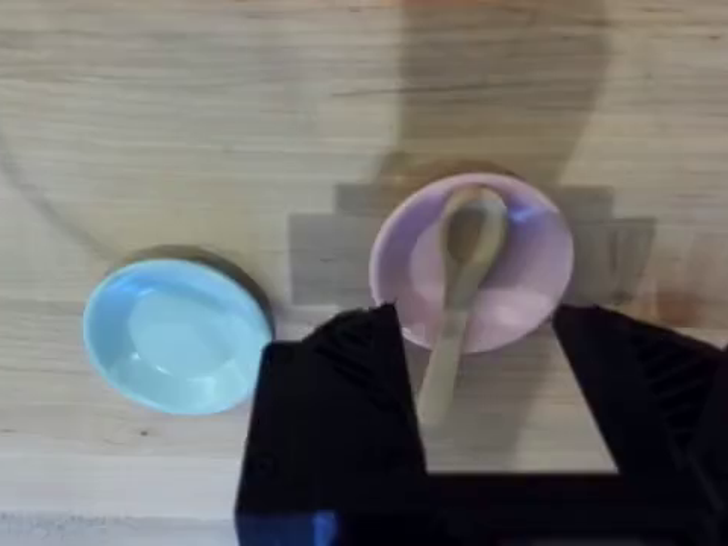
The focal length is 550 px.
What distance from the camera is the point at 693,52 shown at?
0.630 feet

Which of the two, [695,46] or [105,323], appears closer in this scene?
[695,46]

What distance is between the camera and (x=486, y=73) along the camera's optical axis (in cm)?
19.4

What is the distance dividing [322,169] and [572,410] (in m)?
0.168

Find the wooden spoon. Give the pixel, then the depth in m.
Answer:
(467,260), 0.209 m

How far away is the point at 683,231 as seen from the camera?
0.735 feet

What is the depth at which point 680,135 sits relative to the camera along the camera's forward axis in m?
0.206

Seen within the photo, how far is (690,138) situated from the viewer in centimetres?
20.6

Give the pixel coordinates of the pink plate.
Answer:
(537, 266)

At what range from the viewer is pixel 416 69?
0.193 meters

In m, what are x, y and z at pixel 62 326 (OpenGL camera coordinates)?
(-0.132, -0.024, -0.240)

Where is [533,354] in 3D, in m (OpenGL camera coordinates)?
(0.076, -0.037, -0.251)

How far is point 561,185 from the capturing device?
0.701 ft

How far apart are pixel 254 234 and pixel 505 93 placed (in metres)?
0.108

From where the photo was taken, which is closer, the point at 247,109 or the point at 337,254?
the point at 247,109

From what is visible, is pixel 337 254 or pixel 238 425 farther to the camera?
pixel 238 425

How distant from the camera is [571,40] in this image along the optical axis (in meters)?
0.189

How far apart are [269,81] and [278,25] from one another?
1.8cm

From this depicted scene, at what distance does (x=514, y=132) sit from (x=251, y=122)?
96 mm
